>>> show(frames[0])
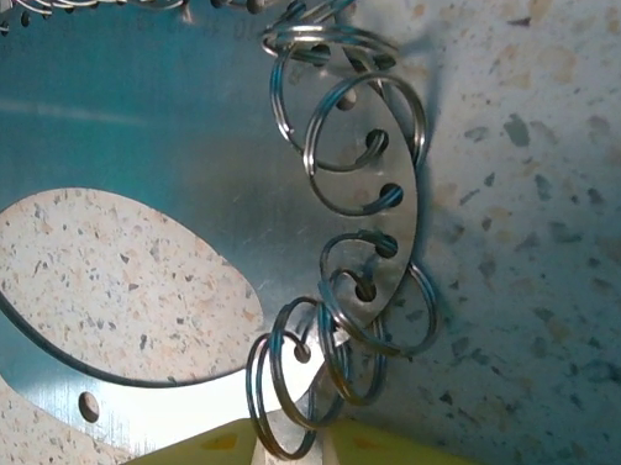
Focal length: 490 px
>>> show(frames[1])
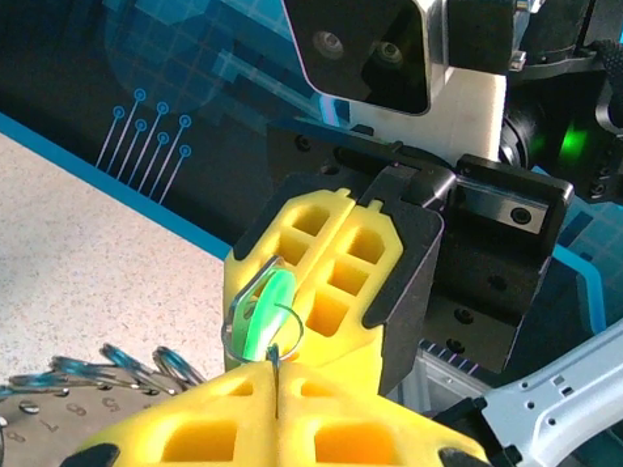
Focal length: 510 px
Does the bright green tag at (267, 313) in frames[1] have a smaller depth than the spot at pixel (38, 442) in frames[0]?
yes

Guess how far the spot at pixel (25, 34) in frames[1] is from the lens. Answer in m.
approx. 0.668 m

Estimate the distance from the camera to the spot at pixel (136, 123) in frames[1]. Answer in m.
approx. 0.705 m

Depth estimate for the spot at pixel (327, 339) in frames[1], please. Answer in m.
approx. 0.130 m

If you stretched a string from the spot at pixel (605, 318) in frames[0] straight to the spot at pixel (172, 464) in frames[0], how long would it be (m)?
approx. 0.068 m

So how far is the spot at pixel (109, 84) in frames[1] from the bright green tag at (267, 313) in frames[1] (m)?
approx. 0.669 m

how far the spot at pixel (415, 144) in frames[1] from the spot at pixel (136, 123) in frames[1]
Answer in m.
approx. 0.613 m

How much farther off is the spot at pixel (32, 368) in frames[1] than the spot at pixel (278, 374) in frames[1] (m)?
approx. 0.338 m

